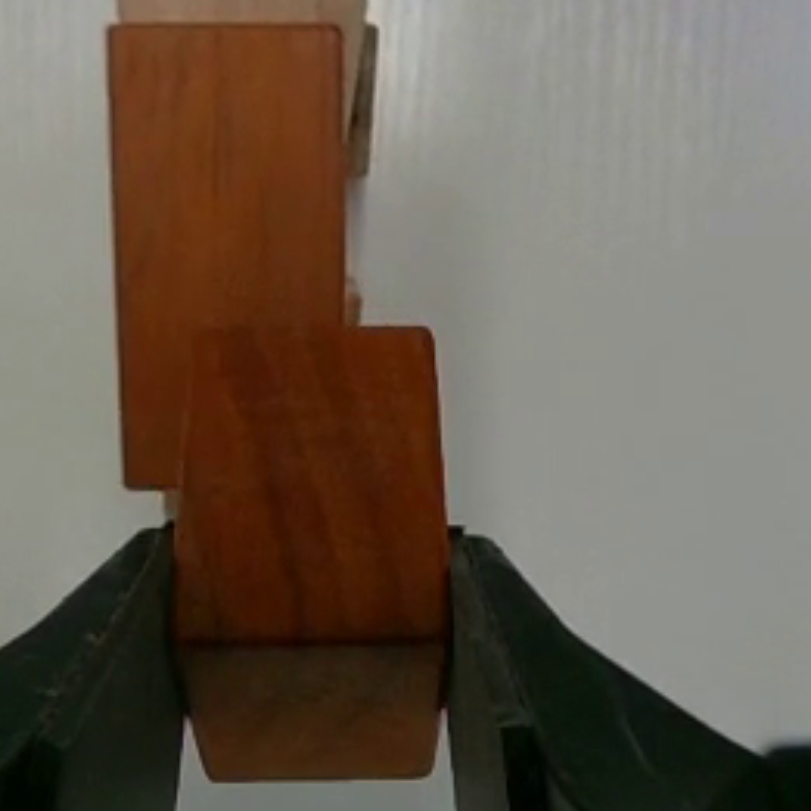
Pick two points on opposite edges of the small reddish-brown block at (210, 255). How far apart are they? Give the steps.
Physical span ≈ 2.9 cm
Edge pixels: (117, 258), (344, 252)
Span in the image = sqrt((344 - 117)^2 + (258 - 252)^2) = 227 px
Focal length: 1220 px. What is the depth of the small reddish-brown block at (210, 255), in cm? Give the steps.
Depth = focal length * physical span / span in the image = 1220 * 2.9 / 227 = 15.6 cm
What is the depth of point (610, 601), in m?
0.32
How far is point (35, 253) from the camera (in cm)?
29.8
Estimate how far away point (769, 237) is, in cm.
30.4
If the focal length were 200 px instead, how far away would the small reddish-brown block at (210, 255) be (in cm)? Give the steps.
Depth = focal length * physical span / span in the image = 200 * 2.9 / 227 = 2.6 cm
